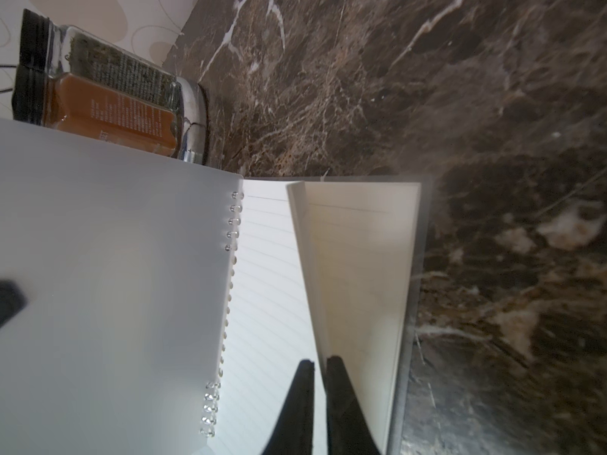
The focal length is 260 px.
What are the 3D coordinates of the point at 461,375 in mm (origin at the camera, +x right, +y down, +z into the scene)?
(62, 54, 97)

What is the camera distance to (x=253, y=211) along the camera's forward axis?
0.635ft

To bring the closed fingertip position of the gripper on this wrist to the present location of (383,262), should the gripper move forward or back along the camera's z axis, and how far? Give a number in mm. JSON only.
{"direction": "forward", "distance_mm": 26}

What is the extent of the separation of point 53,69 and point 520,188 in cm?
32.2

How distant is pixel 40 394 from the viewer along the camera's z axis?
0.144 metres

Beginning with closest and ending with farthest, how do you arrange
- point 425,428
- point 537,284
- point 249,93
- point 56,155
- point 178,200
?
1. point 537,284
2. point 425,428
3. point 56,155
4. point 178,200
5. point 249,93

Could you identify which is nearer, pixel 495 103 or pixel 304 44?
pixel 495 103

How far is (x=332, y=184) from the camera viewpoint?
5.80 inches

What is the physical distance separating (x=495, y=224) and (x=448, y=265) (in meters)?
0.022

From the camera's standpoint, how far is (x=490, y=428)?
3.51 inches

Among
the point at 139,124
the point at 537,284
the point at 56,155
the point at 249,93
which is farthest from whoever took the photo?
the point at 139,124

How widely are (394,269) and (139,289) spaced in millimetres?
152

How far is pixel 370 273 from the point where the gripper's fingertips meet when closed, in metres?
0.050

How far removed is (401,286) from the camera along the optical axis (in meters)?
0.115

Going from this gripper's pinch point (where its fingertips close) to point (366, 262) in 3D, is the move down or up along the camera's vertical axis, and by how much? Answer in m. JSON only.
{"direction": "up", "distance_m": 0.034}

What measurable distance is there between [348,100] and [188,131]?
18.7 centimetres

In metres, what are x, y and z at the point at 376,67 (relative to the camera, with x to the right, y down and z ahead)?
(0.038, -0.078, 0.131)

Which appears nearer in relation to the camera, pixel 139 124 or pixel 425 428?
pixel 425 428

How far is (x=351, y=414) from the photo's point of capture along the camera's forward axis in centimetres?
6.6

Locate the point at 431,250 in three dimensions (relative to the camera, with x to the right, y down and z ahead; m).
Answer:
(0.056, 0.009, 0.107)

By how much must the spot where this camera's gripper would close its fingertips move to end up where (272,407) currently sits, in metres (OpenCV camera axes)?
(-0.026, 0.058, 0.070)

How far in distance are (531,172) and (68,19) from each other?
1.816ft

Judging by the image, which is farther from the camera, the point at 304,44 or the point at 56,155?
the point at 304,44

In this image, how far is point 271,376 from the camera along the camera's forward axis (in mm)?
168

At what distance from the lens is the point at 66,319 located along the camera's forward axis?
5.73 inches

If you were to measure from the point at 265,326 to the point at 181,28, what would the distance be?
42.4cm

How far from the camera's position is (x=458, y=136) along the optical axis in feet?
0.333
